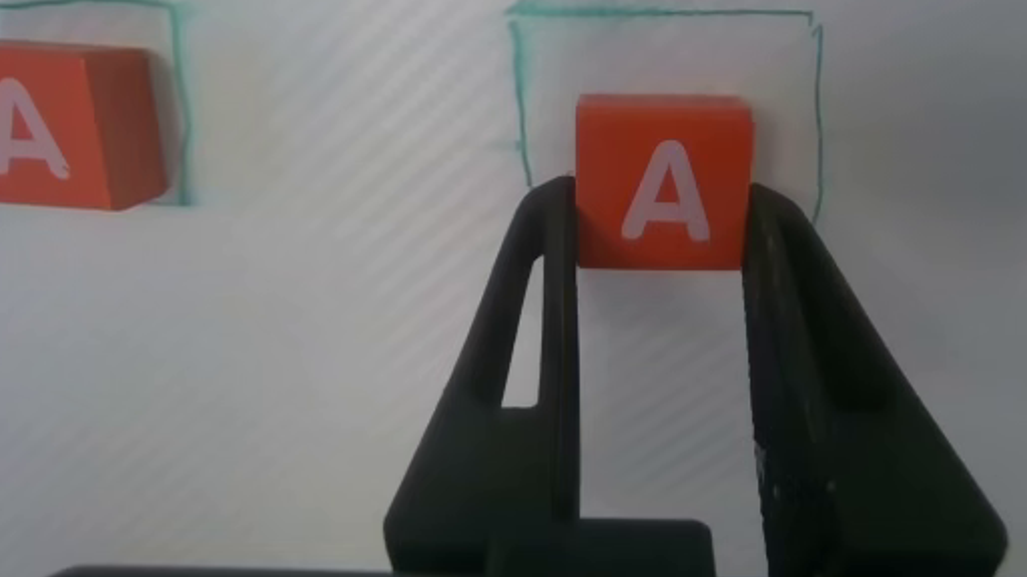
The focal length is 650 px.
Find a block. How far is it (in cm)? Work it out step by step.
Pixel: (65, 137)
Endpoints: (69, 45), (69, 205)
Span in pixels = 205 - 45 = 160 px
Real span ≈ 3.0 cm
Distance from the camera = focal length · real span / span in pixels = 650 · 3.0 / 160 = 12.2 cm
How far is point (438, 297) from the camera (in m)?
0.139
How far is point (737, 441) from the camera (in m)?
0.147
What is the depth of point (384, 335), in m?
0.143
